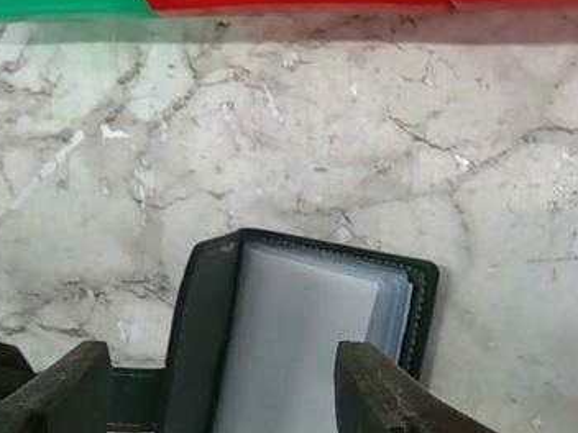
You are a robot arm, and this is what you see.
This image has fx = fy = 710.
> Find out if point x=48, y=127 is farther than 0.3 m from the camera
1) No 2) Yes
2
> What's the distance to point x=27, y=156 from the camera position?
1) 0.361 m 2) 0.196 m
1
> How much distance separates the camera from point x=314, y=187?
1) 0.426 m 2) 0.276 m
2
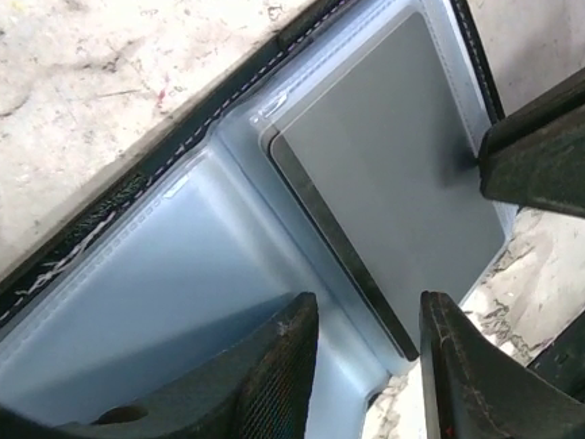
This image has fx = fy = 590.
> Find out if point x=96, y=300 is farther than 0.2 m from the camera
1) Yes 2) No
2
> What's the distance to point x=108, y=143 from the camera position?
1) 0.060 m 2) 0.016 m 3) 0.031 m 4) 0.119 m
4
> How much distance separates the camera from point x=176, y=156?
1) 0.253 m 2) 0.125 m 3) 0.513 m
2
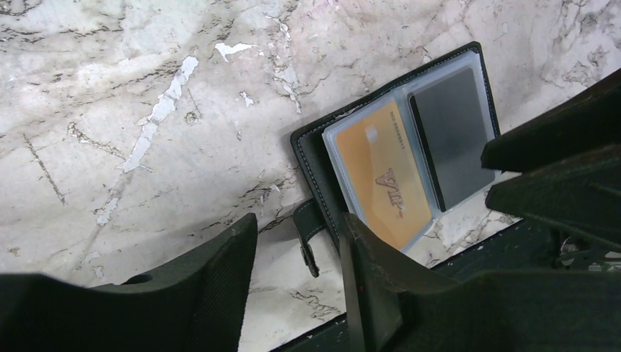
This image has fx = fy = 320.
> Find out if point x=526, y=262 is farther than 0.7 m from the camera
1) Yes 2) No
2
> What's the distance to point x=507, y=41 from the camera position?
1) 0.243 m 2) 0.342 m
1
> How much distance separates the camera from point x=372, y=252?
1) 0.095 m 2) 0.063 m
1
